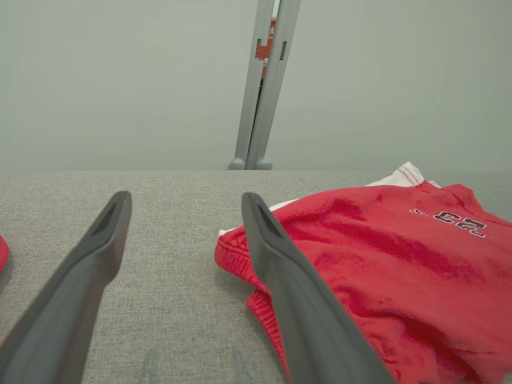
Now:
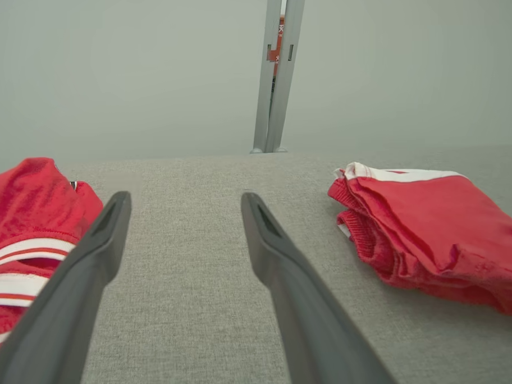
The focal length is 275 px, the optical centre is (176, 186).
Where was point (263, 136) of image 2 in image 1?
[246, 144]
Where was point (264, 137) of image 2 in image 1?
[247, 145]
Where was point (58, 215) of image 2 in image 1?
out of view
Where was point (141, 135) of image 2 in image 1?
[105, 135]
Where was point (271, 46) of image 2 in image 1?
[261, 41]
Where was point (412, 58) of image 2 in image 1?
[413, 68]
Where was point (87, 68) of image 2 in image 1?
[37, 51]
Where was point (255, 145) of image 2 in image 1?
[237, 155]
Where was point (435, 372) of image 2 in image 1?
out of view
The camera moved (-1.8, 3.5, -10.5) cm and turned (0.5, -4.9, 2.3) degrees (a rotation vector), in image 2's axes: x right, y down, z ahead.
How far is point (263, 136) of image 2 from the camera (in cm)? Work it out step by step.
Same point in image 1: (246, 144)
Lens distortion: small
Without the rotation = (246, 144) rotated by (-0.5, 4.9, -2.3) degrees = (270, 142)
Parallax in x = 270 − 263 = 7 px, too small to triangulate
Depth ≈ 73.5 cm
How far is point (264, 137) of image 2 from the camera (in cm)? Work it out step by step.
Same point in image 1: (247, 145)
Lens distortion: small
Without the rotation = (247, 145) rotated by (-0.5, 4.9, -2.3) degrees = (271, 143)
Parallax in x = 271 − 264 = 7 px, too small to triangulate
Depth ≈ 73.7 cm
